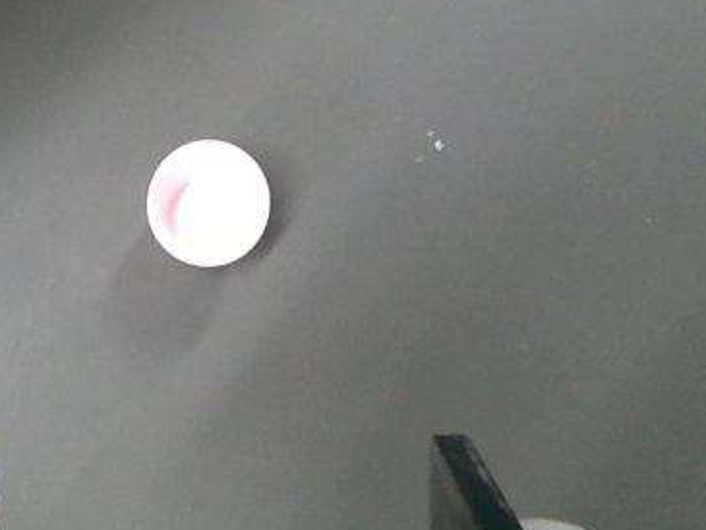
Distance from the spot at x=0, y=360 to the spot at x=703, y=372?
A: 87.6 cm
B: 235.0 cm
C: 53.5 cm
D: 143.5 cm
Answer: C
Distance from the spot at x=345, y=343 to the spot at x=264, y=333?
A: 3.3 cm
B: 1.8 cm
C: 6.1 cm
Answer: C
Distance from the spot at x=662, y=374 to the spot at x=637, y=120?
A: 40.8 cm
B: 20.2 cm
C: 5.0 cm
D: 10.0 cm
Answer: B
